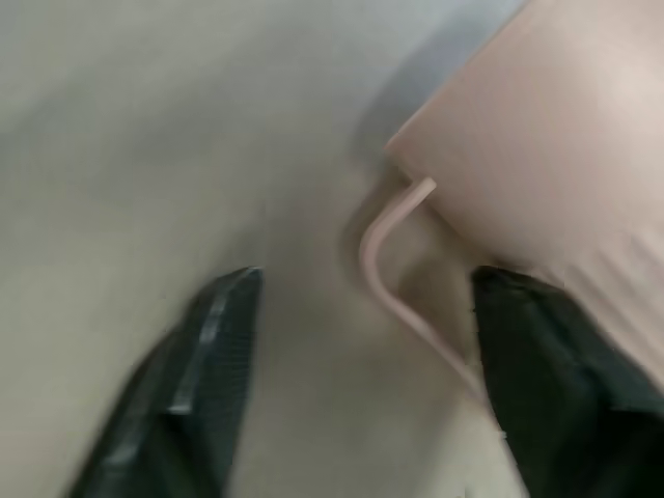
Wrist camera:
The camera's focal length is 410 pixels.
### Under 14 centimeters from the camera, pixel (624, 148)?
Yes.

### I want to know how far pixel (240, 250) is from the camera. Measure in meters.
~0.102 meters.

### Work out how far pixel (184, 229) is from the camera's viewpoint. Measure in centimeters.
~10.0 centimeters.

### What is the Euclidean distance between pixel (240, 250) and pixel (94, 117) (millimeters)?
~50 millimeters.

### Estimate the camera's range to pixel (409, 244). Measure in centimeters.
~11.2 centimeters.

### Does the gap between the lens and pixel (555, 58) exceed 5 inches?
No.

